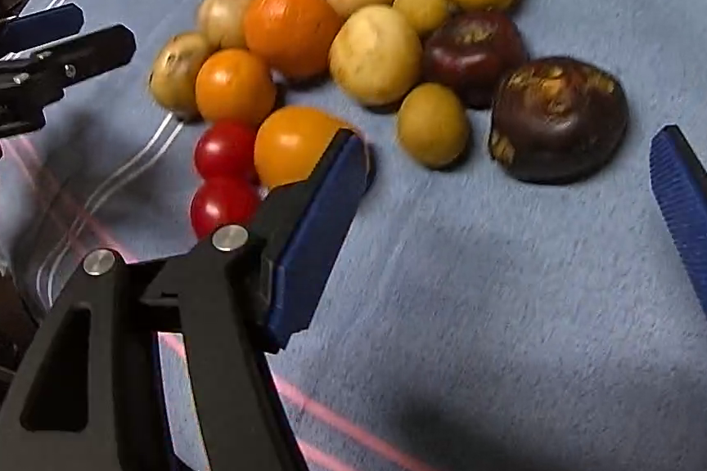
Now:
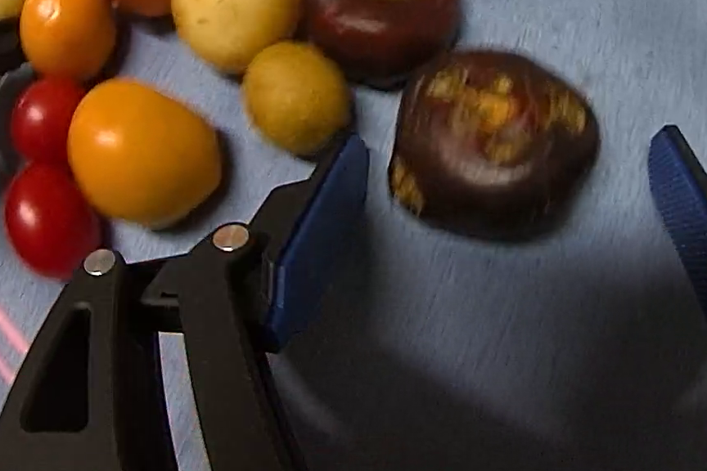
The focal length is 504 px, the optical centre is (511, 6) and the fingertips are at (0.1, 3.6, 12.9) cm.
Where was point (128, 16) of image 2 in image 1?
[283, 81]
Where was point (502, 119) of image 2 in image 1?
[557, 90]
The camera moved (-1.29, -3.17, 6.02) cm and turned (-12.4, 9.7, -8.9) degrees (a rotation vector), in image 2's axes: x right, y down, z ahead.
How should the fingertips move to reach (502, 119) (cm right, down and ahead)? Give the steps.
Same point in image 1: (557, 90)
Lens distortion: small
Without the rotation = (557, 90) rotated by (12.4, -9.7, 8.9) degrees = (466, -20)
Shift in y = -20 − 119 = -139 px
Pixels from centre = -20 − 6 = -26 px
Depth = (focal length × move down − pixels from centre × move ahead) / shift = (504 × (-3.17) − (-26) × 6.02) / (-139) = (-1597.68 − (-156.52)) / (-139) = -1441.16 / (-139) = 10.4 cm
Right of the camera = (x − centre x) × depth / focal length = (502 − 511) × 10.4 / 504 = -0.2 cm
Down from the camera = (y − centre y) × depth / focal length = (119 − 6) × 10.4 / 504 = 2.3 cm
From the fingertips = (right, down, depth) − fingertips = (-0.2, 2.3, 10.4) − (0.1, 3.6, 12.9) = (-0.3, -1.3, -2.5) cm
Between the fingers? no
